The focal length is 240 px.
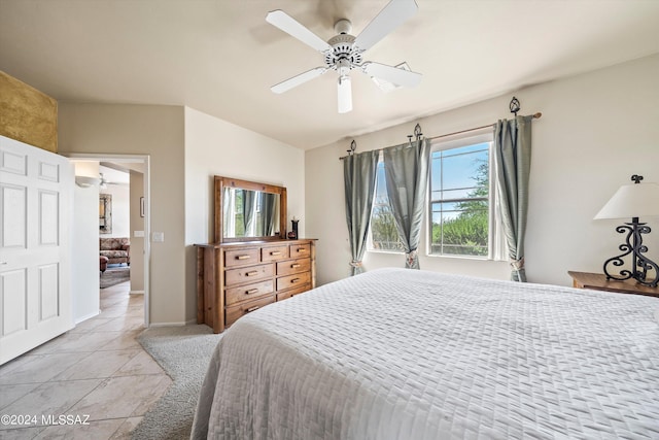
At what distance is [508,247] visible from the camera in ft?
8.27

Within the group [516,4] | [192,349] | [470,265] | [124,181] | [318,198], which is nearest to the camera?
[516,4]

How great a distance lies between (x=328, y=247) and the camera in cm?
405

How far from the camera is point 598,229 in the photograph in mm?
2148

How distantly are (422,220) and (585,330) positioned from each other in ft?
7.20

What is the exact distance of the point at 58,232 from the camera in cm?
253

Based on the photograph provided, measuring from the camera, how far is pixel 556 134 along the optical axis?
2.31 meters

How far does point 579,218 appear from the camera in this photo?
222 centimetres

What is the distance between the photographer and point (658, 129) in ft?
6.37

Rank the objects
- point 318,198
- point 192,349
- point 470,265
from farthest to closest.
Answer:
point 318,198, point 470,265, point 192,349

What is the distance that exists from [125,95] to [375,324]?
3.32 metres

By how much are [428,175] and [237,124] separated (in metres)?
2.62

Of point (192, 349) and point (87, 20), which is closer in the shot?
point (87, 20)

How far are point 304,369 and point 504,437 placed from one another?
1.66ft

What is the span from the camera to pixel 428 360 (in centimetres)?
74

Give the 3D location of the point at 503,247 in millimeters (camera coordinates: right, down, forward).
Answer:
(1858, 298, 2623)

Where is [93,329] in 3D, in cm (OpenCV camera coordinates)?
(-266, 123, 276)

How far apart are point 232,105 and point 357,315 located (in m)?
2.71

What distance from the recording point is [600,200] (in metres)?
2.14

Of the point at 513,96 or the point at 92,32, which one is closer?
the point at 92,32

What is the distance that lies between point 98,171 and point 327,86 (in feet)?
10.5

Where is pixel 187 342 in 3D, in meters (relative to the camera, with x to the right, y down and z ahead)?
(-1.41, 1.22, 2.44)

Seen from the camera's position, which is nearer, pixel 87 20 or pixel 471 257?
pixel 87 20
